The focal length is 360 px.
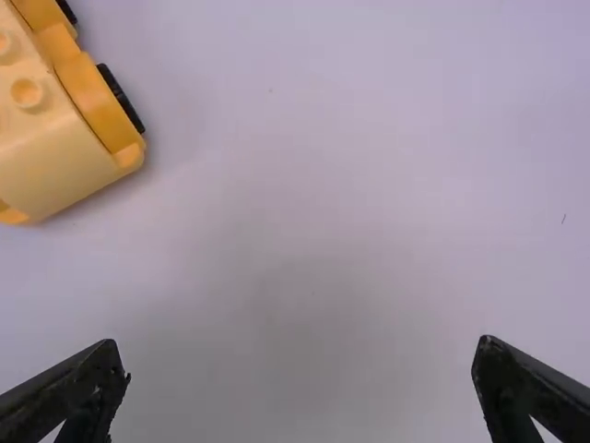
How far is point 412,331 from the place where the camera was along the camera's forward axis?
0.540 feet

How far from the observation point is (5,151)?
0.105m

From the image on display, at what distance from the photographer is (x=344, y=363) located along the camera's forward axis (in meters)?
0.157

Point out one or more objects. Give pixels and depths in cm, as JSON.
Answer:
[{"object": "car", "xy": [64, 121], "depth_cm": 10.8}]

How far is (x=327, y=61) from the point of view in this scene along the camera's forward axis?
6.46 inches

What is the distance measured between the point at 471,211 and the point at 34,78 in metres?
0.179

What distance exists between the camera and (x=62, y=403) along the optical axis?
72 mm

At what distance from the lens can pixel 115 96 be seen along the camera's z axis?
12.2 cm

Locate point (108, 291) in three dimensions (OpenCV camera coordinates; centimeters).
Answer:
(-7.3, 2.5, 14.0)

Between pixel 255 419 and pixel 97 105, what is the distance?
0.131 m

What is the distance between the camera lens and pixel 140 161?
13.4 centimetres

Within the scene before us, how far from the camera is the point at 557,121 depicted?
18.8 cm

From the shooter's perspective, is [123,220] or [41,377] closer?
[41,377]

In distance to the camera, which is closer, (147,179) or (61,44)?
(61,44)

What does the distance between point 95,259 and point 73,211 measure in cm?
2.0

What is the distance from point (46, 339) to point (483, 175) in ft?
0.664

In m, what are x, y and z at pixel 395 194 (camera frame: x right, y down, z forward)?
(0.046, -0.015, 0.167)

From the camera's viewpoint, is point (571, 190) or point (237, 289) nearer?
point (237, 289)
